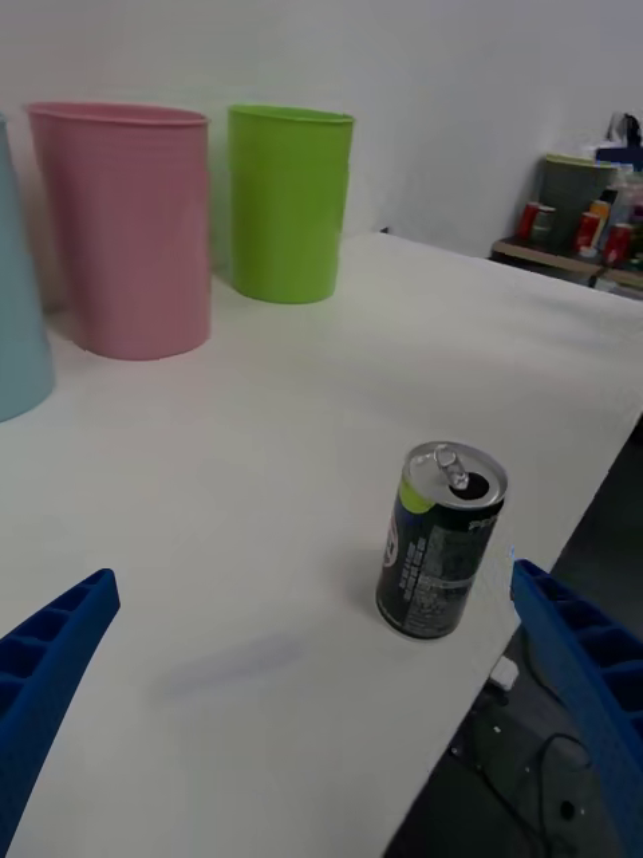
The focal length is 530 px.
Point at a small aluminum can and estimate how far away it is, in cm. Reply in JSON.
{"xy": [441, 542], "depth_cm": 25.5}
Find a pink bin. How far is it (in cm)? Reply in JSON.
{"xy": [126, 227], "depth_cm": 48.0}
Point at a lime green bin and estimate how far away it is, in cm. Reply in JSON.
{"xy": [283, 201], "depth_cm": 64.7}
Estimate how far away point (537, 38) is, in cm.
122.4
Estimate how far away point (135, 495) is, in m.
0.385
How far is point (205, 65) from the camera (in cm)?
63.9
